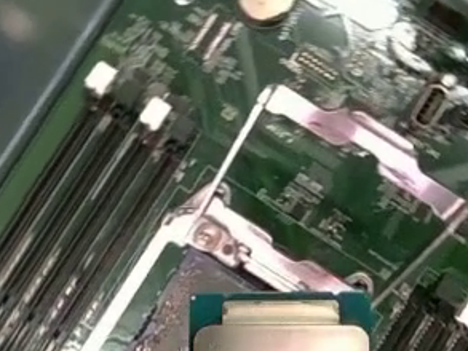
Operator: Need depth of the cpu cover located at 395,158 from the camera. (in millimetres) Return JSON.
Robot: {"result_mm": 211}
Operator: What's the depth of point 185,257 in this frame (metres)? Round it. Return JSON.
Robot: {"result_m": 0.21}
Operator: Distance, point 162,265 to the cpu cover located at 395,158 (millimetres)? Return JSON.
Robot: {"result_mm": 85}
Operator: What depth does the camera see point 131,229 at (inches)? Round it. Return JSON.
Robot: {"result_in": 8}
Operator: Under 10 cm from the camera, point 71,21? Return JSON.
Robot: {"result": false}
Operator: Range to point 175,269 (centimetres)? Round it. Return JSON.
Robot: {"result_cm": 21}
